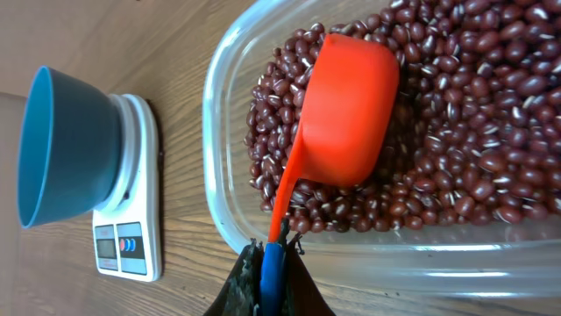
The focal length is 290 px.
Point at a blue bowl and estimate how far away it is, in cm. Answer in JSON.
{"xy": [71, 130], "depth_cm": 25.2}
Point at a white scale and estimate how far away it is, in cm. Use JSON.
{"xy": [125, 222], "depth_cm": 32.1}
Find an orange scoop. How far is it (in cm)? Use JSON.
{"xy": [351, 90], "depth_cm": 10.0}
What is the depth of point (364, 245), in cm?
16.3
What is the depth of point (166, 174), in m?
0.316
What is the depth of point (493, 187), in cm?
9.7
